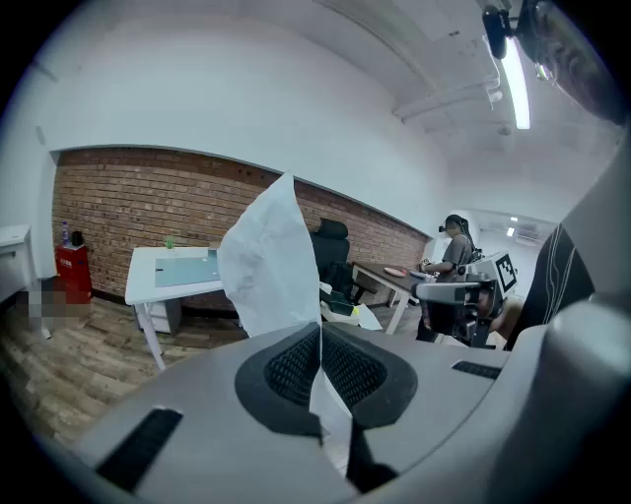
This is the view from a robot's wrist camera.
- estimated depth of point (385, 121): 135.7 centimetres
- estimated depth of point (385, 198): 162.2 centimetres
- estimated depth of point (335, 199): 149.0 centimetres
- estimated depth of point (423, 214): 206.6 centimetres
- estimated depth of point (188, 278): 50.0 centimetres
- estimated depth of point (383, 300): 233.4 centimetres
